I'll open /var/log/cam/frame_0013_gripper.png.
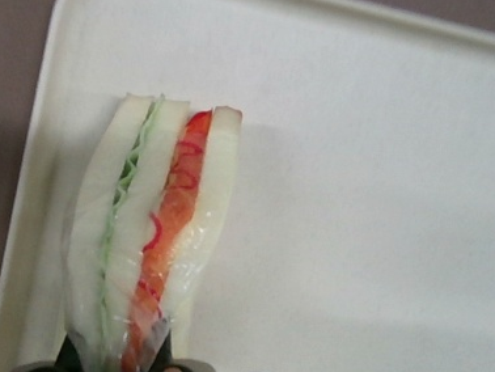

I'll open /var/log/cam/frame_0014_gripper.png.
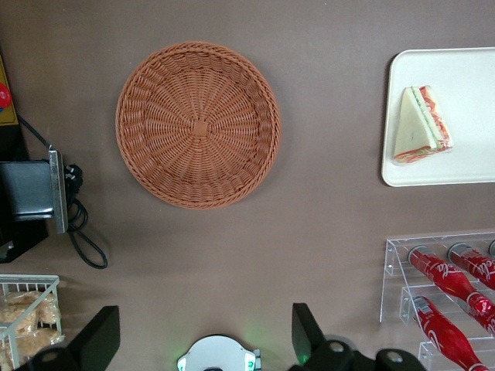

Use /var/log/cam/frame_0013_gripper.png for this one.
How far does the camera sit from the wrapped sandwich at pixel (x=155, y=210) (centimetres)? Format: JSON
{"estimate_cm": 14.8}
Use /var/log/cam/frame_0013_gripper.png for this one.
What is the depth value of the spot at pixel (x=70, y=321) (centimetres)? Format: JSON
{"estimate_cm": 13.7}
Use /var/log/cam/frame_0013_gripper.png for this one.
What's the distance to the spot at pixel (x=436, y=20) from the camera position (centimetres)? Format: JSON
{"estimate_cm": 23.6}
